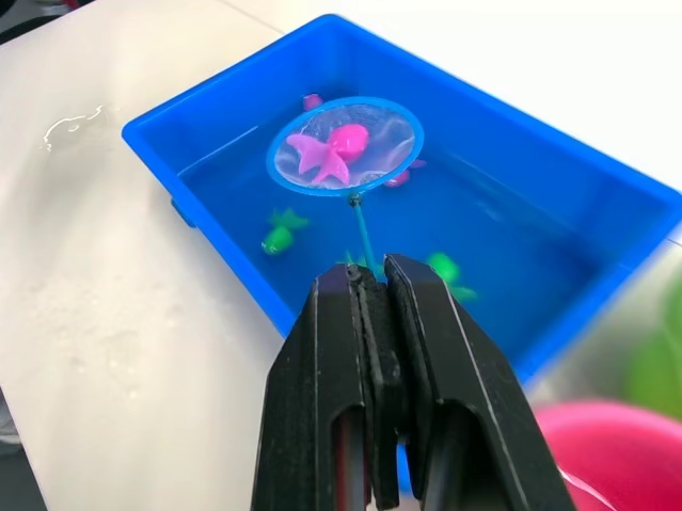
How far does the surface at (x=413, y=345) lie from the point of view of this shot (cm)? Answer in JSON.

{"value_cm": 6.3}

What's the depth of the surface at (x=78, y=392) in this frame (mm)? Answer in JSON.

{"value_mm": 280}

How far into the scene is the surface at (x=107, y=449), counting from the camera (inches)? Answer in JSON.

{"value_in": 10.1}

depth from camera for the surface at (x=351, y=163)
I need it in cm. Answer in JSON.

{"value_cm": 19.7}

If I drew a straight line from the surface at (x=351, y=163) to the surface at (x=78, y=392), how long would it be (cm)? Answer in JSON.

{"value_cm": 24.0}

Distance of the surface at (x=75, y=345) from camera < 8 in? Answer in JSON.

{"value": false}

